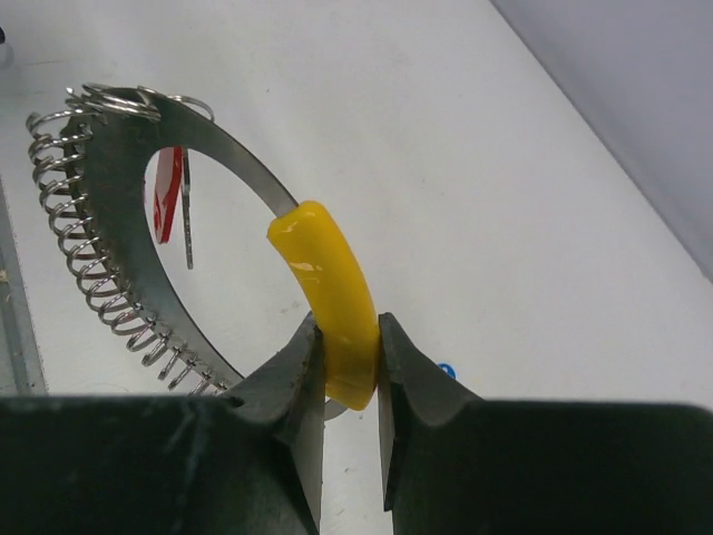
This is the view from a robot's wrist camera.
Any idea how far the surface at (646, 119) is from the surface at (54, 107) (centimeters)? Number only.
70.8
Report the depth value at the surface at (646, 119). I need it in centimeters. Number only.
57.7
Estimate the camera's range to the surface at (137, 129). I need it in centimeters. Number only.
9.8
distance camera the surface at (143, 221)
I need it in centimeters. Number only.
12.0
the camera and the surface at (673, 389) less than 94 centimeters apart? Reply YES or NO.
YES
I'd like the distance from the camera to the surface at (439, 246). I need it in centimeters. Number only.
46.5
